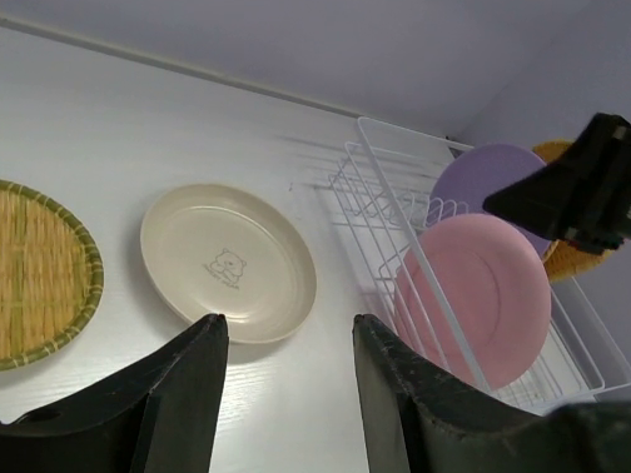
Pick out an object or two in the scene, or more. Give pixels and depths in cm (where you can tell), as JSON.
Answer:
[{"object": "cream plate", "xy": [230, 263], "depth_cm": 52.3}, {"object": "rack", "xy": [386, 180]}, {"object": "pink plate", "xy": [480, 292], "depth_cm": 52.4}]

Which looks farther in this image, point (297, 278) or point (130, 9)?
point (130, 9)

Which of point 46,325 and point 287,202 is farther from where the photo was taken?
point 287,202

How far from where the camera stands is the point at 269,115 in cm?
74.7

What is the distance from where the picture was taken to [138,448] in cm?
7.1

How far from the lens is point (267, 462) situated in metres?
0.409

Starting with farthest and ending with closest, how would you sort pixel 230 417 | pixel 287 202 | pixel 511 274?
pixel 287 202
pixel 511 274
pixel 230 417

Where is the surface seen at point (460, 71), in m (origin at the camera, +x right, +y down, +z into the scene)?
(0.267, -0.303, 0.926)

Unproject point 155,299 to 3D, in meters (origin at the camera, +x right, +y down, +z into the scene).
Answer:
(-0.149, 0.059, 0.450)

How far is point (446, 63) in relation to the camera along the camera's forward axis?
35.33 inches

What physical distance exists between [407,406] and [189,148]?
1.871ft

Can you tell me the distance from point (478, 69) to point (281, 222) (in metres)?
0.572

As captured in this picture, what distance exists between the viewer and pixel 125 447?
66 mm

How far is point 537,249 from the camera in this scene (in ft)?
2.009

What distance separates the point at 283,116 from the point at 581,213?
0.497 m

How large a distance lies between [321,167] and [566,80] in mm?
492

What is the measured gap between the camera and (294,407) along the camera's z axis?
0.457 metres

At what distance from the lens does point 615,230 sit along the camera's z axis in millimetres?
363
